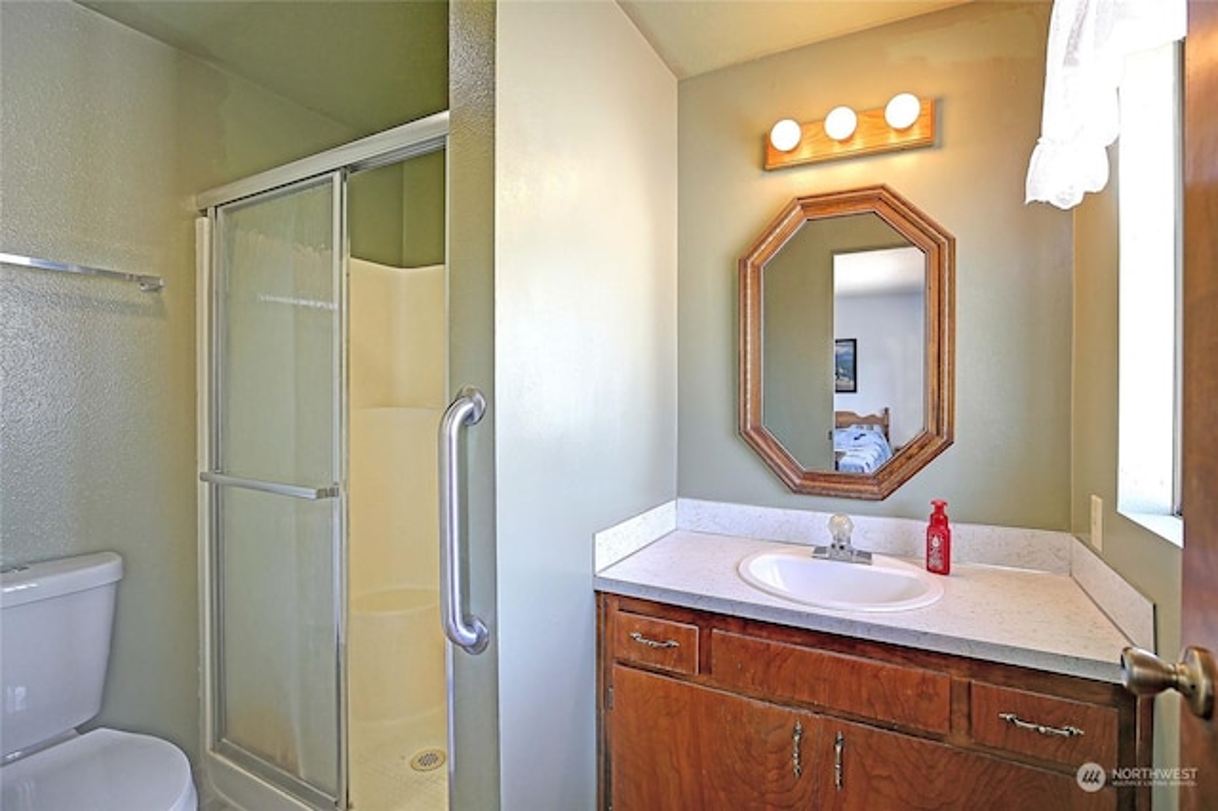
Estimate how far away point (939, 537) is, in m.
1.53
